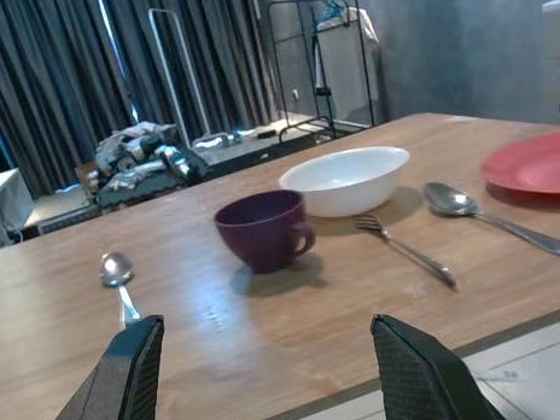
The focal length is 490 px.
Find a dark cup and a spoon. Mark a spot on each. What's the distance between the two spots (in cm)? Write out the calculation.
Dark cup: at (261, 226), depth ≈ 45.2 cm
Spoon: at (451, 202), depth ≈ 49.5 cm
Difference in the image plane ≈ 20.1 cm
Depth difference = 49.5 − 45.2 = 4.3 cm
Total distance = √(difference in the image plane² + depth difference²) = √(20.1² + 4.3²) = 20.6 cm
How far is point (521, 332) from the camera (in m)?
0.311
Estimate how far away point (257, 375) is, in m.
0.339
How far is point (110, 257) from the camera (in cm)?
64.3
